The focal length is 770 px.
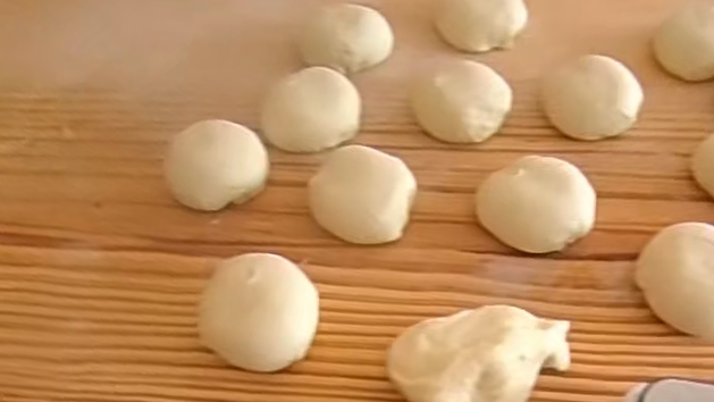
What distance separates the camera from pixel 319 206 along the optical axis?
481 mm

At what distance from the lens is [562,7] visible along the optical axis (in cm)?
62.6

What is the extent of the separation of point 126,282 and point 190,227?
0.053 m

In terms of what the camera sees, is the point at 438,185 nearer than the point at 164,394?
No

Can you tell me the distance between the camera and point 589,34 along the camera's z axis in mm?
591

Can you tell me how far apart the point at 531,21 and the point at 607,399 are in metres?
0.323

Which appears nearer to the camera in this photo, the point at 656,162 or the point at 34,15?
the point at 656,162

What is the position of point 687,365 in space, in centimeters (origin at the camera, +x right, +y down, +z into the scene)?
(18.2, 9.1, 41.7)

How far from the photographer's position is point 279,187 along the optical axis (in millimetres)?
507

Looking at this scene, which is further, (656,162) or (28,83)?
(28,83)

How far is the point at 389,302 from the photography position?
17.87 inches

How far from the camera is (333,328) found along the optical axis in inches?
17.33

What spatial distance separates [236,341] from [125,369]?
69 millimetres

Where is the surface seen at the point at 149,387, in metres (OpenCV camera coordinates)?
(-0.115, 0.104, 0.422)

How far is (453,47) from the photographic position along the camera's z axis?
59.1cm

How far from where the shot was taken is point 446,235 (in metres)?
0.482

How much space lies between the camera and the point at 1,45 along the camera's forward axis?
610mm

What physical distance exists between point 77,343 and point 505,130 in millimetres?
310

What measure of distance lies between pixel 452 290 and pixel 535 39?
0.237 metres

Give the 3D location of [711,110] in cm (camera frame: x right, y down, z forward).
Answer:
(24.2, -6.1, 52.4)

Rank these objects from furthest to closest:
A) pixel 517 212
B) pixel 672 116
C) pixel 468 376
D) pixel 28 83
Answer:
pixel 28 83 > pixel 672 116 > pixel 517 212 > pixel 468 376

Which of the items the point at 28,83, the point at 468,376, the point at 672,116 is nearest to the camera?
the point at 468,376

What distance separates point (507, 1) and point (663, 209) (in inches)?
8.09
